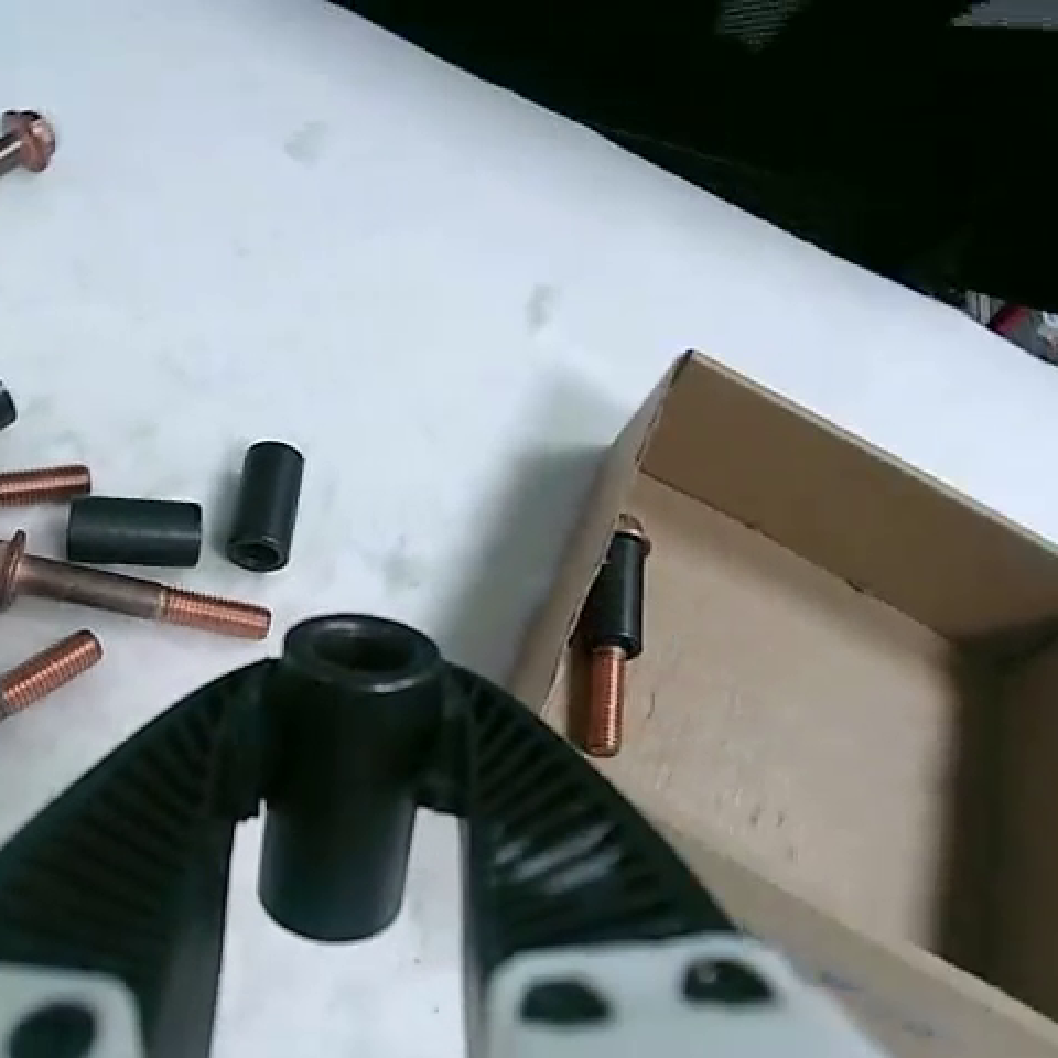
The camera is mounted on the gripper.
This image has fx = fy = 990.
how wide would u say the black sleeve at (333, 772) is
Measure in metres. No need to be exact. 0.02 metres
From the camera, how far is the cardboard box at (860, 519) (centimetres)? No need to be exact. About 31 centimetres.
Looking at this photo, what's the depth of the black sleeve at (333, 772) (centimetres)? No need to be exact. Estimated at 12 centimetres.
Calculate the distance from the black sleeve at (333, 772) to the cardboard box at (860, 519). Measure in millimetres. Straight line: 243 millimetres.
